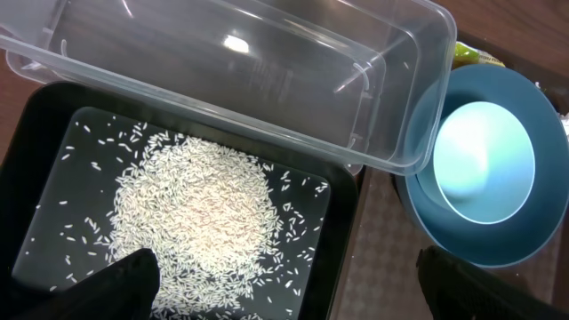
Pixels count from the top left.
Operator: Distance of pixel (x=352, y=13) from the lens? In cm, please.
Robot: 24.5 centimetres
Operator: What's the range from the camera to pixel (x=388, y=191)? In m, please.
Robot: 0.311 metres
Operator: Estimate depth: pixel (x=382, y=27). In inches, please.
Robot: 9.8 inches
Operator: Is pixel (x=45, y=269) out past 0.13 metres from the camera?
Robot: yes
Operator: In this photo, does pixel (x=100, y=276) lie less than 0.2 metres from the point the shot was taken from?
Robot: yes
